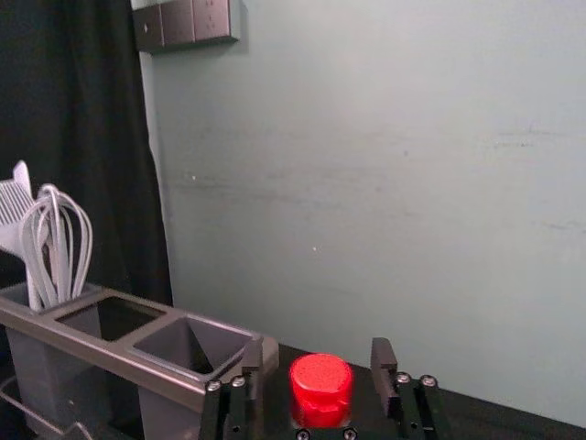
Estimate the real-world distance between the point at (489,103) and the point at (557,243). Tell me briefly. Around 24.9 centimeters, point to point.
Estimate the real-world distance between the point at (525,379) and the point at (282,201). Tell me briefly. Around 56.0 centimeters, point to point.
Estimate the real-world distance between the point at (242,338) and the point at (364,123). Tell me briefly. Around 53.5 centimeters, point to point.
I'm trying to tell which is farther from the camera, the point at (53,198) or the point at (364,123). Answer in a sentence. It would be the point at (364,123).
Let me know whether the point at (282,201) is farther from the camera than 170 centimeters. no
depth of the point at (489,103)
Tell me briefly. Approximately 57.2 centimeters.
